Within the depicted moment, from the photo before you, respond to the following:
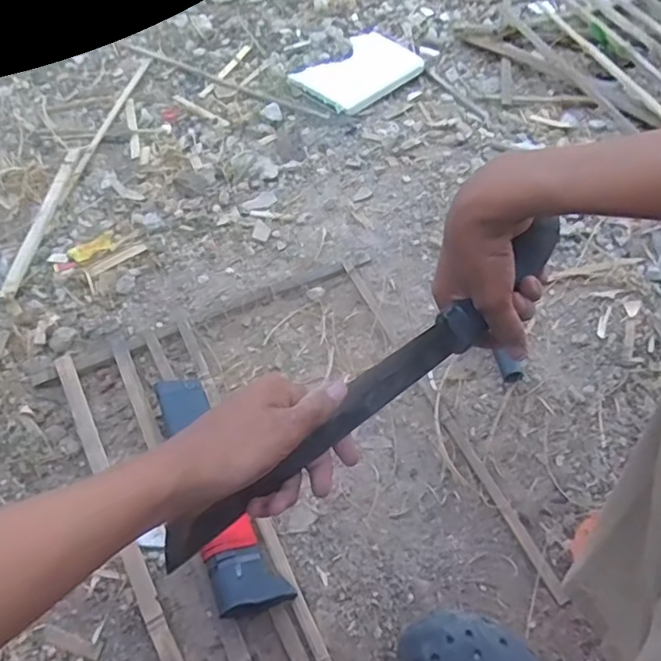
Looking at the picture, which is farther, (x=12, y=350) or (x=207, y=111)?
(x=207, y=111)

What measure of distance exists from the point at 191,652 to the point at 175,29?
1.188 metres

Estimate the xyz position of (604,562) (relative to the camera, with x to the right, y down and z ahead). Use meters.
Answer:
(0.213, 0.181, 0.465)

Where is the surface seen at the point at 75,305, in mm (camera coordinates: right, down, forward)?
(-373, -36, 872)

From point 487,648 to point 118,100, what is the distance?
3.609 ft

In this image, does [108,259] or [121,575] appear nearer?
[121,575]

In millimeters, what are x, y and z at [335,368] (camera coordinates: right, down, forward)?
(7, 51, 811)

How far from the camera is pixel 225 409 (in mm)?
362

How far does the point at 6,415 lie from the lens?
77.0 cm

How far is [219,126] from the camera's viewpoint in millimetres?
1105

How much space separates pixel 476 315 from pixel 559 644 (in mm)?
389

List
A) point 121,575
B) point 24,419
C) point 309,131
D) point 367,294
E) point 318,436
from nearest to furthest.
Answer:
point 318,436, point 121,575, point 24,419, point 367,294, point 309,131

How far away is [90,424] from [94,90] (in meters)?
0.748

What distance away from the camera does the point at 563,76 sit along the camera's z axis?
110.7 centimetres

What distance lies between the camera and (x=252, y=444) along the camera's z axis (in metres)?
0.363

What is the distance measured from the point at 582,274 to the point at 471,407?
0.917ft

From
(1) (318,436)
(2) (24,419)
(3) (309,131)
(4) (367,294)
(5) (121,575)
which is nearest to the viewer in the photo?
(1) (318,436)

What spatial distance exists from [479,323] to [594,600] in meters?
0.242

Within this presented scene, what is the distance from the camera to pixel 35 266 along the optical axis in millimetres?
916

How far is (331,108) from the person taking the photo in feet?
3.640

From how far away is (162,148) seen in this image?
1.070 metres

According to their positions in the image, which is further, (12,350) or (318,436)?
(12,350)

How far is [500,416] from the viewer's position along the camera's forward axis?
2.486ft
